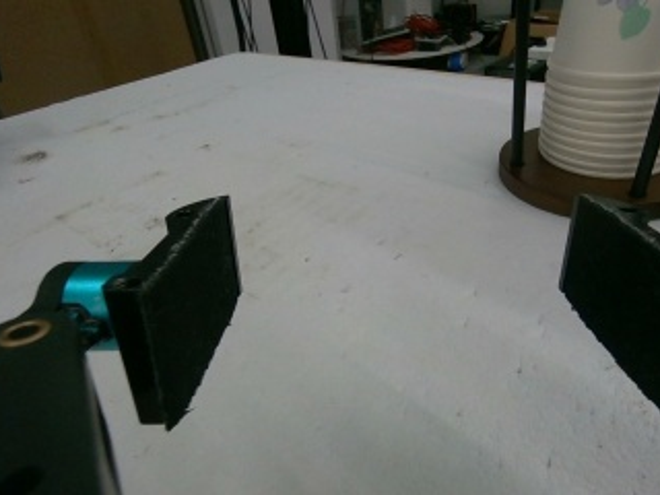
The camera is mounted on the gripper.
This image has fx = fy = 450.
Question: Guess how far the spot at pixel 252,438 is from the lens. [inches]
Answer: 5.8 in

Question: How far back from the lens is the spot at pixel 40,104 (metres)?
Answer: 1.675 m

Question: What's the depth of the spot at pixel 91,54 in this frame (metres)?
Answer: 1.706 m

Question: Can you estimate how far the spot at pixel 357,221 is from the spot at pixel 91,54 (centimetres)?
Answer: 184.4 cm

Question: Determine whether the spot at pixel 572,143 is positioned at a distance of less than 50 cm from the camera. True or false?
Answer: True

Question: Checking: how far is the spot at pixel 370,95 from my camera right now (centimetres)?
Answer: 42.6 cm

